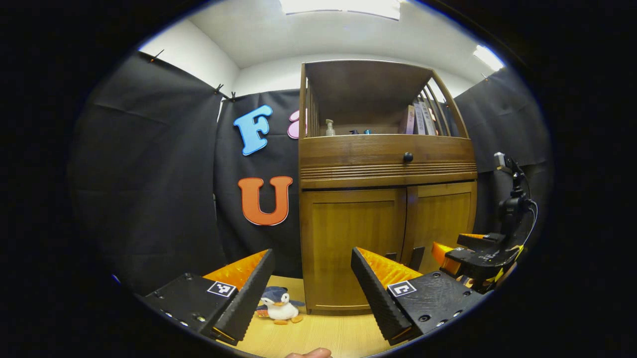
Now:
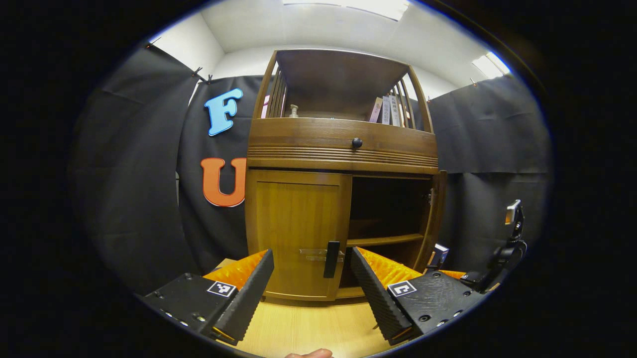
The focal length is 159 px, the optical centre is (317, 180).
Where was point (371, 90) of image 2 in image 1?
[400, 97]
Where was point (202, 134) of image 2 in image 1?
[236, 154]
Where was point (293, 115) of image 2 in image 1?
[330, 130]
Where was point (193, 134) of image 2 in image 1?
[227, 153]
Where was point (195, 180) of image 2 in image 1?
[234, 201]
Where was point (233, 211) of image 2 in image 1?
[277, 230]
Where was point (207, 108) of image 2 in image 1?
[237, 127]
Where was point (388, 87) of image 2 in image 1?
[416, 92]
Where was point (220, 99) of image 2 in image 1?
[250, 117]
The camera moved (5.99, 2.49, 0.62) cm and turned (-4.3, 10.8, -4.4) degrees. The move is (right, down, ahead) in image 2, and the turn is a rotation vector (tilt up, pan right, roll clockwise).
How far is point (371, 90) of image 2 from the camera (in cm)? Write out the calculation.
In image 1: (400, 97)
Lens distortion: too large to triangulate
Depth by eye ≈ 68.8 cm
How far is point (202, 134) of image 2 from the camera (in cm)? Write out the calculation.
In image 1: (236, 154)
Lens distortion: too large to triangulate
Depth by eye ≈ 68.3 cm
